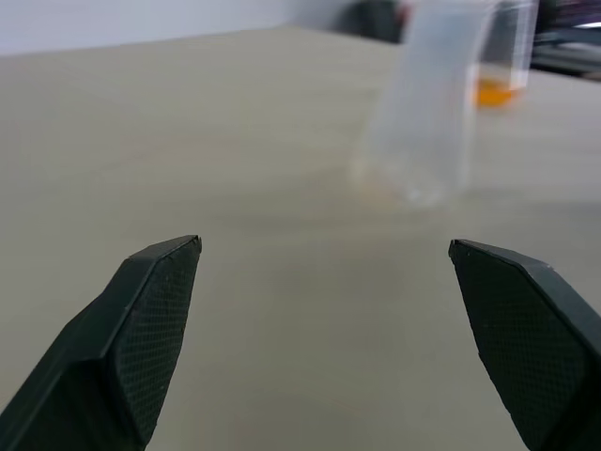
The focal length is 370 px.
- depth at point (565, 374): 6.0 centimeters
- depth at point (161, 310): 7.3 centimeters
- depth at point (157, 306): 7.1 centimeters
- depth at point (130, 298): 6.4 centimeters
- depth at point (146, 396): 6.7 centimeters
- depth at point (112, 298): 6.5 centimeters
